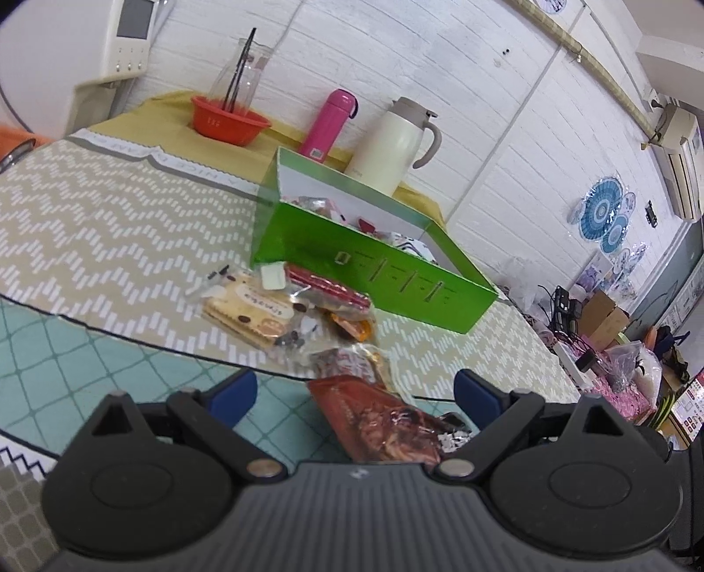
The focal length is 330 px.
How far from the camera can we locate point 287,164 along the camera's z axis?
0.424m

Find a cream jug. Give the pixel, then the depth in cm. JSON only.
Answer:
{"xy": [396, 145], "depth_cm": 69.7}

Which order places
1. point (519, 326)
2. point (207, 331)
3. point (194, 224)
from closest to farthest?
point (207, 331) → point (194, 224) → point (519, 326)

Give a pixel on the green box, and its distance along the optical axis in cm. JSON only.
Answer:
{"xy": [374, 269], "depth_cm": 31.0}

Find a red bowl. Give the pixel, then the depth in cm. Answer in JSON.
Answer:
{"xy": [229, 123], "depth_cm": 51.9}

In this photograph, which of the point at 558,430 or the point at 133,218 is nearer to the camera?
the point at 558,430

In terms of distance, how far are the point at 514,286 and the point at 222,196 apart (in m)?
1.031

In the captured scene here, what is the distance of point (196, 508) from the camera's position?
43 millimetres

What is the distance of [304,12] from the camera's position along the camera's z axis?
21.32 inches

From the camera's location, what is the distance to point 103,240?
0.197 m

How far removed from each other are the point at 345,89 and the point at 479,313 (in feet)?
2.061

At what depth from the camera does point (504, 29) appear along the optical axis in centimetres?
63.6

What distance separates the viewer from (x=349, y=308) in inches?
10.32

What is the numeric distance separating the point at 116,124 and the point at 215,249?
37.2 cm

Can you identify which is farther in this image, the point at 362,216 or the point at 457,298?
the point at 362,216

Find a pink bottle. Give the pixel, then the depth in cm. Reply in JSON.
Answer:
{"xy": [328, 123], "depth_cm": 66.6}

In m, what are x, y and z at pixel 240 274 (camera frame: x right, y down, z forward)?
(-0.097, -0.014, 0.247)

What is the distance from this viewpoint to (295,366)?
0.719 feet

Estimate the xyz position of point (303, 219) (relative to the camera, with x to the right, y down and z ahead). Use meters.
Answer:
(-0.049, -0.060, 0.262)

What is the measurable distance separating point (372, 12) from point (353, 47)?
0.109m

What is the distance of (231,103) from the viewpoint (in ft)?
1.771
